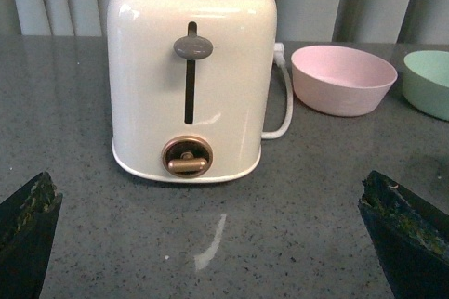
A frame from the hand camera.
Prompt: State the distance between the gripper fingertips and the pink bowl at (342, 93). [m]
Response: 0.337

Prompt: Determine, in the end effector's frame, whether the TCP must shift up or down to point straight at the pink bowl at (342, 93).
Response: down

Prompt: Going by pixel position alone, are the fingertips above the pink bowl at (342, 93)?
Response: nope

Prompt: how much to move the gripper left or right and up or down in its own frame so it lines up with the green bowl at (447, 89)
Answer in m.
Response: 0.284 right, 0.115 down

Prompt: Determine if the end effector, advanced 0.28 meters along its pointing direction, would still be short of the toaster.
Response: nope

